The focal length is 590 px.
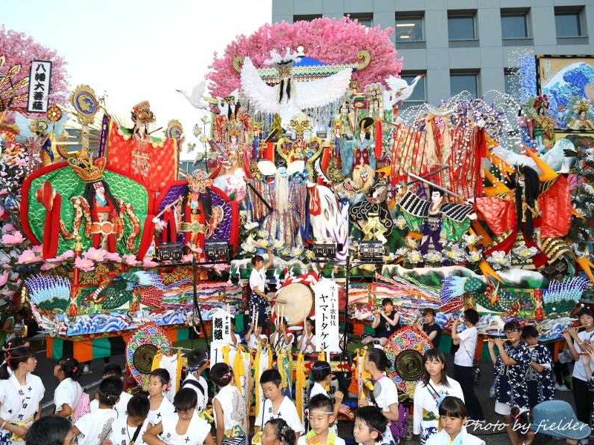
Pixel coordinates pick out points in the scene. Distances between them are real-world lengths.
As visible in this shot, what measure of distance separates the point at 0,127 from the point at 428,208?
8.39 m

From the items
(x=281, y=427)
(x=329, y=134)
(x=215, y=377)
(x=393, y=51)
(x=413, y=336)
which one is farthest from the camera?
(x=393, y=51)

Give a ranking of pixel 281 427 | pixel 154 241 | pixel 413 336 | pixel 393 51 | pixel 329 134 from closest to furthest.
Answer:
pixel 281 427 < pixel 413 336 < pixel 154 241 < pixel 329 134 < pixel 393 51

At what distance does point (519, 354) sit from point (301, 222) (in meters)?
5.29

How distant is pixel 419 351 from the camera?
20.7 feet

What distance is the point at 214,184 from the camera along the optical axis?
10756 millimetres

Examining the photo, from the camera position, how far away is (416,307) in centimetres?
935

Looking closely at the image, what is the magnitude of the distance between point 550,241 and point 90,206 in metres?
7.59

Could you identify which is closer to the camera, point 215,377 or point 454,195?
point 215,377

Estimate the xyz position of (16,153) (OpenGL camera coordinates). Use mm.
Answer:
(-5284, 1309, -11041)

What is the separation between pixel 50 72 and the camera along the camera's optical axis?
1195 cm

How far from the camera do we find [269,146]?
11.6 metres

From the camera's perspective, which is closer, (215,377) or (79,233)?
(215,377)

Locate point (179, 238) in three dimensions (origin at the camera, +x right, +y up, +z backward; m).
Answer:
(-1.98, -0.27, -9.93)

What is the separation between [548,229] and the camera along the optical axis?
9.92m

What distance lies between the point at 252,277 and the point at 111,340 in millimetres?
2661

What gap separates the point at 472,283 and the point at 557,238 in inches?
71.9

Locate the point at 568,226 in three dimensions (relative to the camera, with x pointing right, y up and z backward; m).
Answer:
(4.46, -0.07, -9.84)

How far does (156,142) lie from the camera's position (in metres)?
11.9

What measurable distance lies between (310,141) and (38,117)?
7.23m

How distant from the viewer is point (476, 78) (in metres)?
22.0

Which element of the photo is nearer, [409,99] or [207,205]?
[207,205]

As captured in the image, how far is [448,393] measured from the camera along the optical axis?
4281 millimetres
